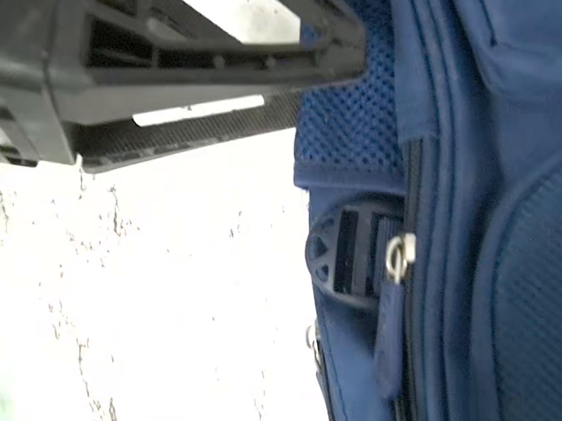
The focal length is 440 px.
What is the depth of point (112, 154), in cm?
12.5
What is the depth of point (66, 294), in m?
0.262
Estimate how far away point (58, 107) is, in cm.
9.2
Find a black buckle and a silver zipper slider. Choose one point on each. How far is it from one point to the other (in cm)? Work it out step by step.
Black buckle: pixel (344, 251), depth ≈ 14.1 cm
Silver zipper slider: pixel (401, 248), depth ≈ 13.0 cm
Gap across the image ≈ 1.6 cm
Depth gap = 14.1 − 13.0 = 1.1 cm
Total distance = √(gap across the image² + depth gap²) = √(1.6² + 1.1²) = 1.9 cm
